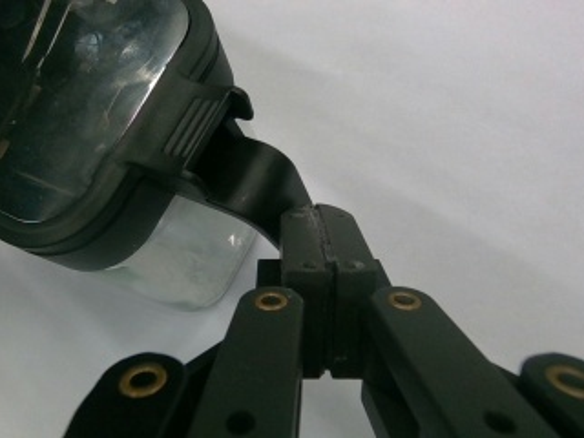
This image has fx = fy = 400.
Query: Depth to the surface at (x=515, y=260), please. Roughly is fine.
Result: The depth is 15 centimetres.
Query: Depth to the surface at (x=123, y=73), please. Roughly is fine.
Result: The depth is 10 centimetres.
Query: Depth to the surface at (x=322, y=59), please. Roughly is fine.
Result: The depth is 20 centimetres.
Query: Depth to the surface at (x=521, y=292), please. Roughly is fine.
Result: The depth is 14 centimetres.
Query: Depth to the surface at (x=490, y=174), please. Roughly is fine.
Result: The depth is 16 centimetres.
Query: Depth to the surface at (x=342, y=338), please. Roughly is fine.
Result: The depth is 8 centimetres.
